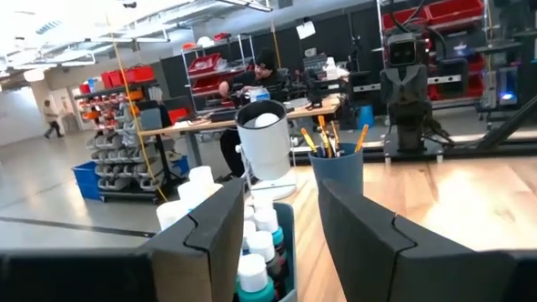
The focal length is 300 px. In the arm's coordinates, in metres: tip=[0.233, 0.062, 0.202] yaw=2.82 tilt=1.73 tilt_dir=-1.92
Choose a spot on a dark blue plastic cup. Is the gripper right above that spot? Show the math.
Dark blue plastic cup: pixel (339, 168)
Where the gripper would land: below the image
Offset right in the image ≈ 0.101 m
Offset up in the image ≈ 0.324 m
Image right, in the arm's axes = (cos(yaw), sin(yaw)) = (cos(2.82), sin(2.82)) = (-0.949, 0.316)
Image up, in the arm's axes = (-sin(yaw), cos(yaw)) = (-0.316, -0.949)
Move = offset right × image right + offset up × image up = 0.101 × (-0.949, 0.316) + 0.324 × (-0.316, -0.949) = (-0.198, -0.276) m
Target = tip + move = (0.233, 0.062) + (-0.198, -0.276) = (0.035, -0.214) m
Length of the move = √((-0.198)² + (-0.276)²) = 0.340 m
Lined up (within 0.02 m)? 0.340 ≥ 0.02, so no
